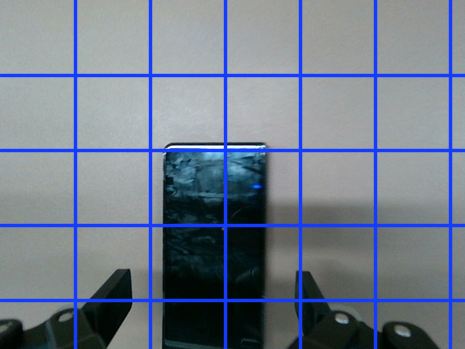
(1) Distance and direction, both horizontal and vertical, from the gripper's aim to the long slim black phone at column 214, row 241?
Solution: Left 3 millimeters and up 10 millimeters
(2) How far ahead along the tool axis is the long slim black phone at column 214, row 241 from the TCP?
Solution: Roughly 36 millimeters
